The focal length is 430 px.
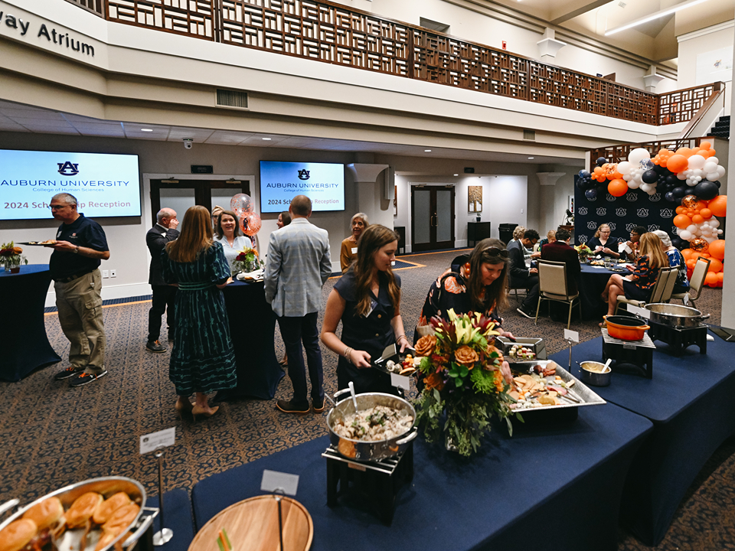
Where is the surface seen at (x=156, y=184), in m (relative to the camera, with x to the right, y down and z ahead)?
(-3.69, -1.60, 7.87)

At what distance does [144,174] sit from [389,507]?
7.97 metres

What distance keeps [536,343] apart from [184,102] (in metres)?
5.29

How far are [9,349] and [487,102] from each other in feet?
26.3

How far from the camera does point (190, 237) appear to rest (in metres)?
2.90

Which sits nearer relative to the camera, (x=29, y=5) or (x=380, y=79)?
(x=29, y=5)

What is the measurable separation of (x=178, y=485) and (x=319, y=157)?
26.0 ft

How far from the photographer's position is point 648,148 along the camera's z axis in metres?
9.05

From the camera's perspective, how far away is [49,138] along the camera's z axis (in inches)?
270

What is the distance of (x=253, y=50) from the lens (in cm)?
582

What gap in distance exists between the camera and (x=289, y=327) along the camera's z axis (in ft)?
10.5

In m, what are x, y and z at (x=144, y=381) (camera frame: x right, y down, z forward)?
(-2.01, 0.96, 4.05)

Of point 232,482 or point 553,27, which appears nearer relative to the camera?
point 232,482

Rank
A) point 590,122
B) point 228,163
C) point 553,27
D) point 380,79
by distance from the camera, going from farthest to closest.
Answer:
point 553,27 > point 590,122 > point 228,163 > point 380,79

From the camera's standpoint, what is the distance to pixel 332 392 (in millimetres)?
3643

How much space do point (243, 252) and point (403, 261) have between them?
8143 millimetres

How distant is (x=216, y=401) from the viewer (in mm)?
3557

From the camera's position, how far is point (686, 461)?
6.58 feet

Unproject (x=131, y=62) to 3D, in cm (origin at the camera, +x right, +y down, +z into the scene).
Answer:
(-269, -245, 514)

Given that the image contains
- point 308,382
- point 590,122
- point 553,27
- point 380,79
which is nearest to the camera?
point 308,382

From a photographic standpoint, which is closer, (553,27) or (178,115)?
(178,115)

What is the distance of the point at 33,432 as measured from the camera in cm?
320

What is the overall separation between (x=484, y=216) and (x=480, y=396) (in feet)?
47.9
